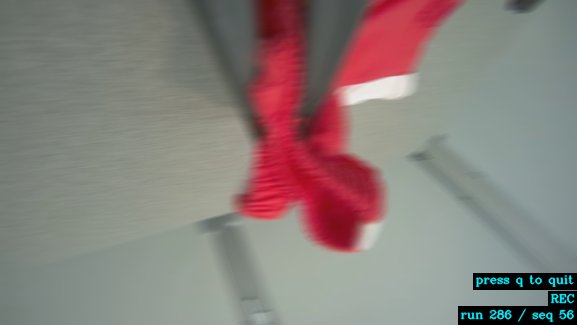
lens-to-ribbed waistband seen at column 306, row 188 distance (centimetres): 9.5
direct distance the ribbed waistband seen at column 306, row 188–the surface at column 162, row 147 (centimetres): 15.3
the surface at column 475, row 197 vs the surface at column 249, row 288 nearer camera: surface at column 249, row 288
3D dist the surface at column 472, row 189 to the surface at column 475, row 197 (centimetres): 3.9
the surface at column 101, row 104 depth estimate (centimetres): 14.6
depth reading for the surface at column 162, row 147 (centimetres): 19.2
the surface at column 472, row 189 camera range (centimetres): 96.4
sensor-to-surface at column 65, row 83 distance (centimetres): 12.9
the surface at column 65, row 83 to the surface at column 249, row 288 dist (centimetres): 54.7
